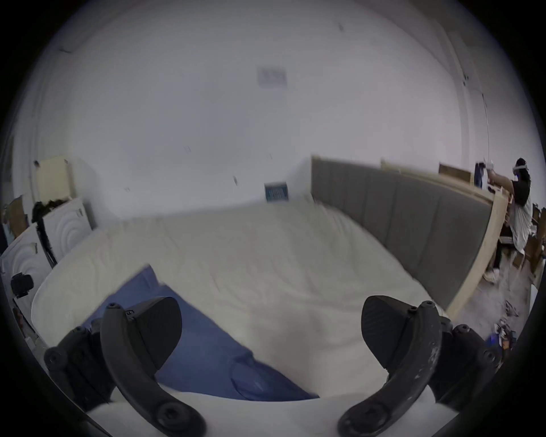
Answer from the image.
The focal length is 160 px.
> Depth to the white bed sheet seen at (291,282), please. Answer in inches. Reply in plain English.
About 18.7 inches from the camera.
